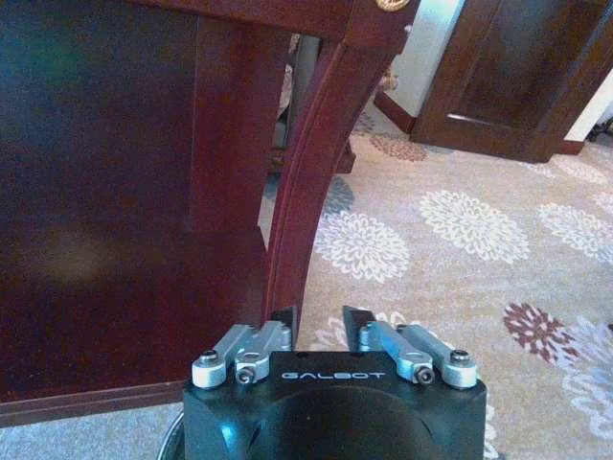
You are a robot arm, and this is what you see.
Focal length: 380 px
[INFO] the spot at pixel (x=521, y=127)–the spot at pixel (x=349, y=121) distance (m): 1.70
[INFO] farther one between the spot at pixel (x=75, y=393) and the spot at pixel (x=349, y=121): spot at pixel (x=75, y=393)
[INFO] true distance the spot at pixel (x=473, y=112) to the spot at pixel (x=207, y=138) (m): 1.46
